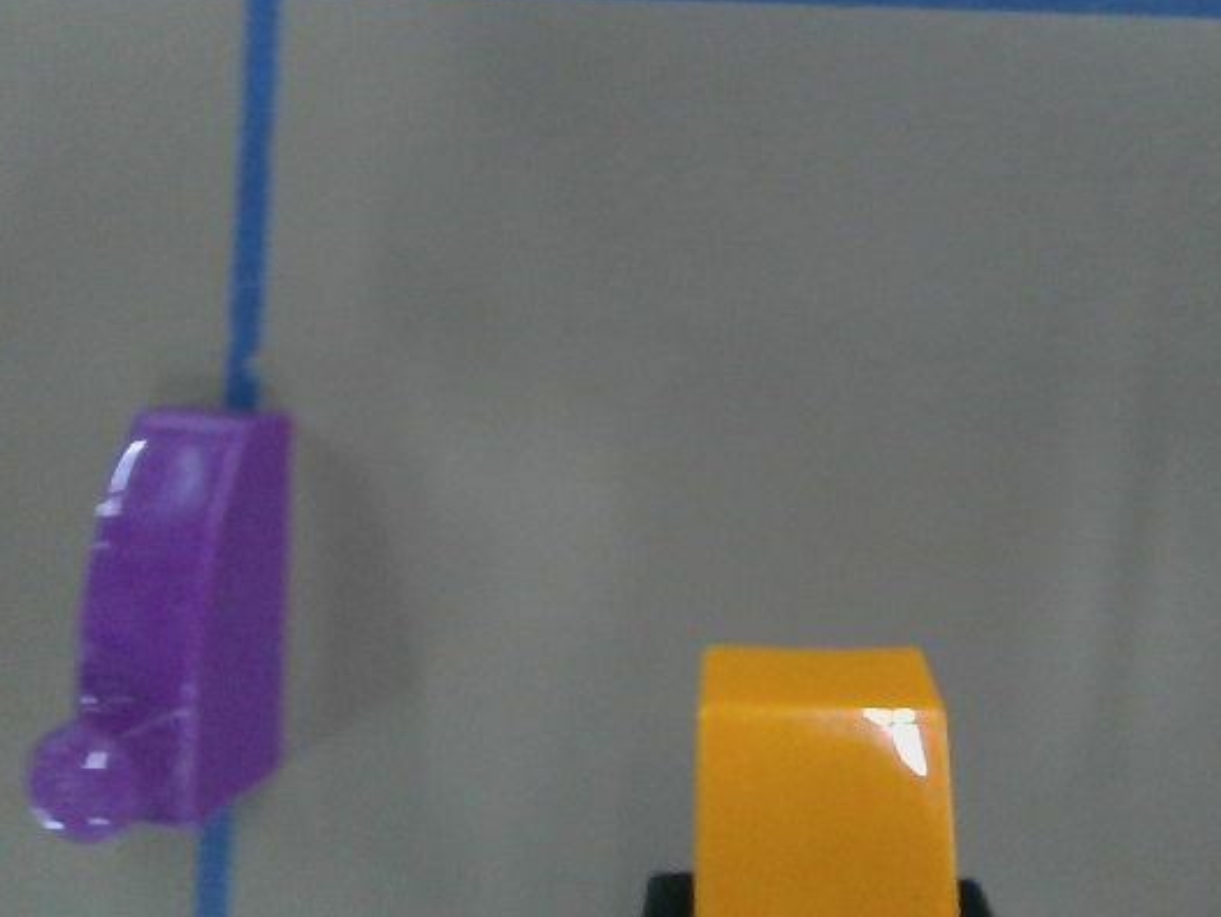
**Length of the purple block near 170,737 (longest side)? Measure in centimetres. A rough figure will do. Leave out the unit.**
9

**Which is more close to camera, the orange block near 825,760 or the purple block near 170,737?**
orange block

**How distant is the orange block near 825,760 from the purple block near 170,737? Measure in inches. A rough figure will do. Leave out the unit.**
7

